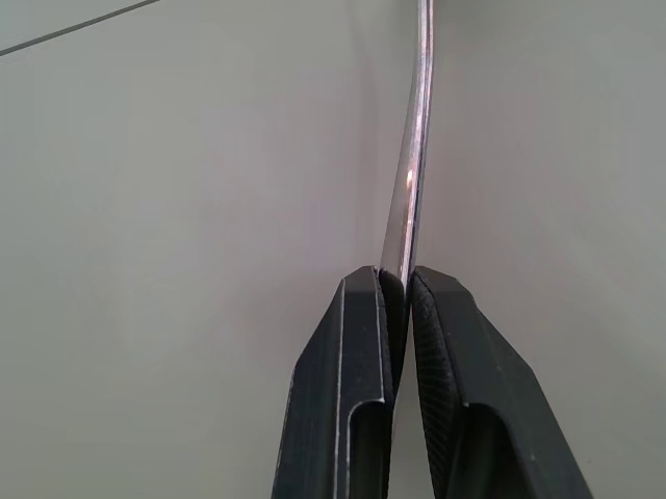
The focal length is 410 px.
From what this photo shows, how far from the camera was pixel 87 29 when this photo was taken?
13.9cm

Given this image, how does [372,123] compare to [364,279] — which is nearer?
[364,279]

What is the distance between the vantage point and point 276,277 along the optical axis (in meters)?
0.103

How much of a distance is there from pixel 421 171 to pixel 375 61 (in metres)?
0.044

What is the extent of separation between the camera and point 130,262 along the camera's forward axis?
0.108 metres

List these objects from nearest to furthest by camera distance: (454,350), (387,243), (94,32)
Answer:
(454,350)
(387,243)
(94,32)

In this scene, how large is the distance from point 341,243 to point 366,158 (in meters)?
0.025

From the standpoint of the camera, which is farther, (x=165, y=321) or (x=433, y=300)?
(x=165, y=321)

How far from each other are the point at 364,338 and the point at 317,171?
0.194ft

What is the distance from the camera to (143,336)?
0.101 m

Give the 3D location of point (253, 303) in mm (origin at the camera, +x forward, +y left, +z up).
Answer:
(101, 18, -13)

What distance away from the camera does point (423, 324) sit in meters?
0.076

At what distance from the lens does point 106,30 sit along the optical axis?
5.45 inches

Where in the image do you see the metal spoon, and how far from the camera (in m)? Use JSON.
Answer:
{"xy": [409, 178], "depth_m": 0.101}

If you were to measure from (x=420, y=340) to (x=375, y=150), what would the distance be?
0.185 ft

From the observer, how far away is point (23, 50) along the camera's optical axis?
0.138m

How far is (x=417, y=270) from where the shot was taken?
86 mm

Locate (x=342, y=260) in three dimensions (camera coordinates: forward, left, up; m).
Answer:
(0.102, -0.004, -0.002)
